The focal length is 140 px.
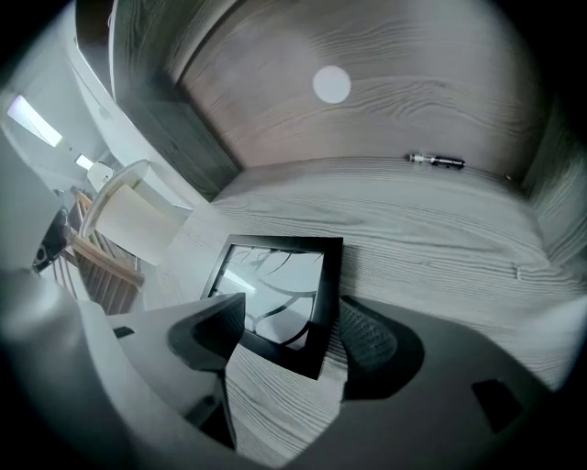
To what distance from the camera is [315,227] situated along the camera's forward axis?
0.16m

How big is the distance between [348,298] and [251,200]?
22.7 centimetres

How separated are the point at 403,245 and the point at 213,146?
1.425ft

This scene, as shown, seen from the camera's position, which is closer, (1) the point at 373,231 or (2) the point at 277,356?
(2) the point at 277,356

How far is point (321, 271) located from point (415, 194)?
0.14 meters

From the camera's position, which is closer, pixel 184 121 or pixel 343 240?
pixel 343 240

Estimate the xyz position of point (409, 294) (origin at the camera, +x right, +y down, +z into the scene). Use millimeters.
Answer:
(94, 51, 84)

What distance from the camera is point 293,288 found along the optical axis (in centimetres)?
12.2

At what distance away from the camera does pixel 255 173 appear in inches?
12.57

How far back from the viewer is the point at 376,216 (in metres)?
0.13

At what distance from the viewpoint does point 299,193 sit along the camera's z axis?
206 mm

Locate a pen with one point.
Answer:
(437, 161)

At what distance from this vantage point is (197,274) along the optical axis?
0.20m

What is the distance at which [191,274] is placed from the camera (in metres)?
0.21

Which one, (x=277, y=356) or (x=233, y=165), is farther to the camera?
(x=233, y=165)

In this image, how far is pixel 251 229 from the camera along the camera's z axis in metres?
0.20

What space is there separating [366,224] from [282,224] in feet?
0.34

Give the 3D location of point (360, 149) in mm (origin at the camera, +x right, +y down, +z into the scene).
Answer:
(109, -128, 187)
